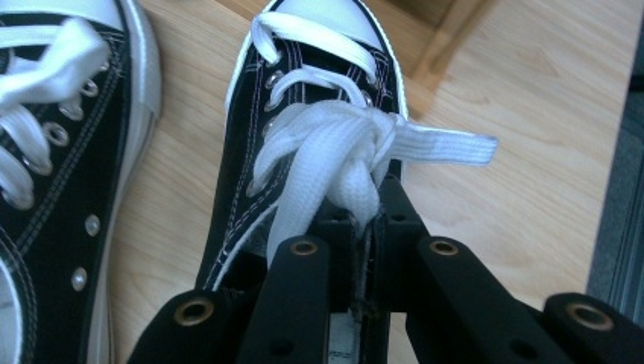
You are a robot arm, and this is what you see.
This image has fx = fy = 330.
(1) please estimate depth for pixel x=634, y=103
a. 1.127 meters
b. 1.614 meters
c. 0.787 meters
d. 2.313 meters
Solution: a.
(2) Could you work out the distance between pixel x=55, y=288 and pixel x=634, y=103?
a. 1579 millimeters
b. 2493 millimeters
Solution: a.
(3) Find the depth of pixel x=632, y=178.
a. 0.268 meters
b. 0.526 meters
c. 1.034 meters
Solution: c.
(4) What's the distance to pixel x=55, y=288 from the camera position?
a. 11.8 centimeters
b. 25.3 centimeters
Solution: a.
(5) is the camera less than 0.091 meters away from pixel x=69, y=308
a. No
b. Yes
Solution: a.
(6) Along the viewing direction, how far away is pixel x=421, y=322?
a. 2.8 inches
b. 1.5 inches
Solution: a.
